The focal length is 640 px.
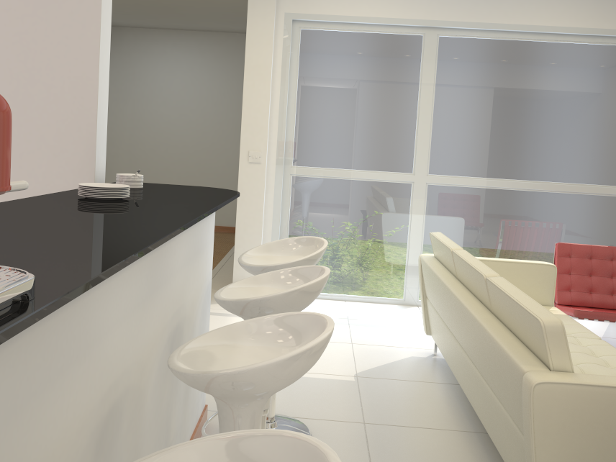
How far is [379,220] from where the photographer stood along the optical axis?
616cm

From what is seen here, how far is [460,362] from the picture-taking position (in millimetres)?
3614

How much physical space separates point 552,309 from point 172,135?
7070 millimetres

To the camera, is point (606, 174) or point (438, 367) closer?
point (438, 367)

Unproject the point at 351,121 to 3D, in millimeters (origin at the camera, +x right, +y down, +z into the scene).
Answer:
(415, -1047, 6037)

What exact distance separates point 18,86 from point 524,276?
3537mm

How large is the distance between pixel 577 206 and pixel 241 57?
5.81m

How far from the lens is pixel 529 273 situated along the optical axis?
183 inches

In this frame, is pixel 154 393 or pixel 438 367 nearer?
pixel 154 393

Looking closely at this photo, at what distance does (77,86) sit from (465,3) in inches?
156

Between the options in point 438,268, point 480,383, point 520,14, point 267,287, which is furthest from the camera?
point 520,14

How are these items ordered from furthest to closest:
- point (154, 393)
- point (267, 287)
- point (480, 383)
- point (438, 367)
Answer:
point (438, 367), point (480, 383), point (267, 287), point (154, 393)

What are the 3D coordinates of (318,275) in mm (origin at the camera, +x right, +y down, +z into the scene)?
(41, 176, 2527)

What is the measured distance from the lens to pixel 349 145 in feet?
19.9

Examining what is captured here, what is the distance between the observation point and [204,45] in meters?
9.90

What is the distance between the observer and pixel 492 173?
239 inches

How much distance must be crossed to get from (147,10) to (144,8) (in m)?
0.14

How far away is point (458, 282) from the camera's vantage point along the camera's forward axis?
148 inches

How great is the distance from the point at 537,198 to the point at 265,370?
5144 mm

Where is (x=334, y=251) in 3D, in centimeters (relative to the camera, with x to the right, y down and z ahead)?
(25, 20, 621)

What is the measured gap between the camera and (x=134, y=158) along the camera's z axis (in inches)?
400

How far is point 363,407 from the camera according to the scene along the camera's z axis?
3.75 m
